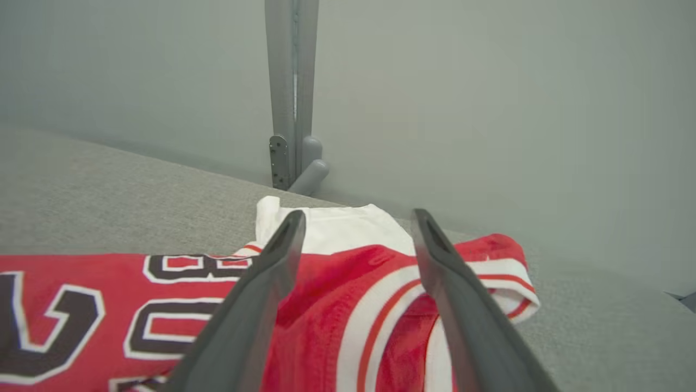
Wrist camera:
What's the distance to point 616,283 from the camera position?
Around 18.5 centimeters
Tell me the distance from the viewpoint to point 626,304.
Around 17.3 centimeters
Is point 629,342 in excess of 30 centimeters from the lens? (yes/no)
No
